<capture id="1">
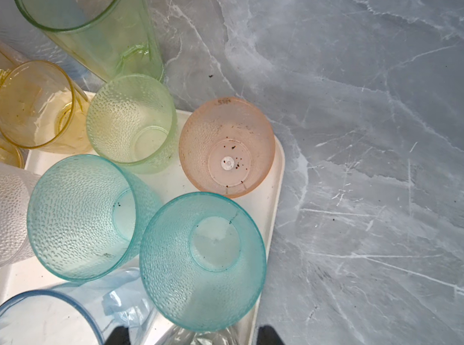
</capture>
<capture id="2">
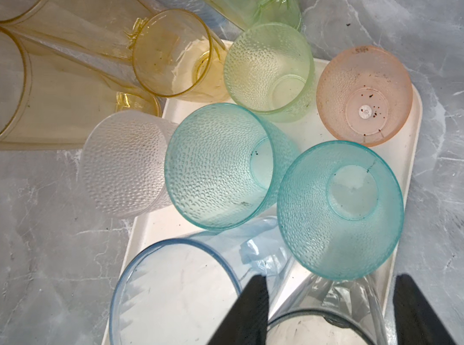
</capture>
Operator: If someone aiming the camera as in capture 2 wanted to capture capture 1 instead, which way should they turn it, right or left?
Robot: right
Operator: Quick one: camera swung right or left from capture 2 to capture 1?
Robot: right
